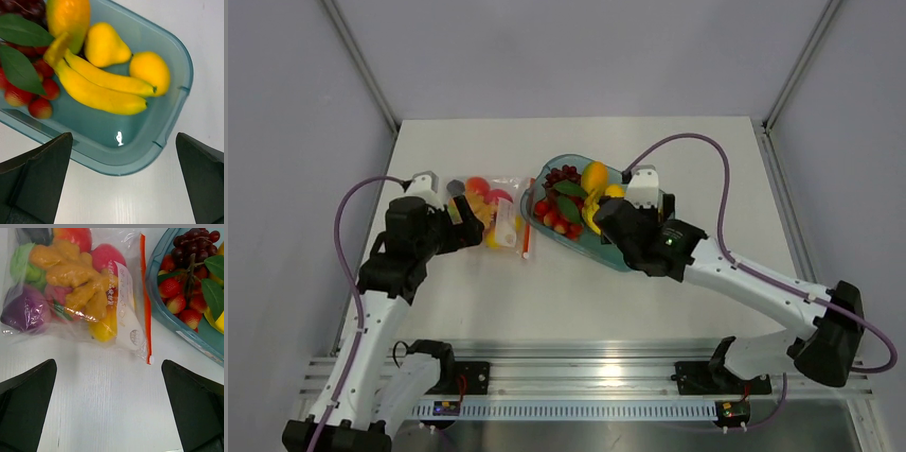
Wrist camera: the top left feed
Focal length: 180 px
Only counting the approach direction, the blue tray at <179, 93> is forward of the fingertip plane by 133 millimetres.
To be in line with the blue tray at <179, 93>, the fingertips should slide 90 millimetres to the right.
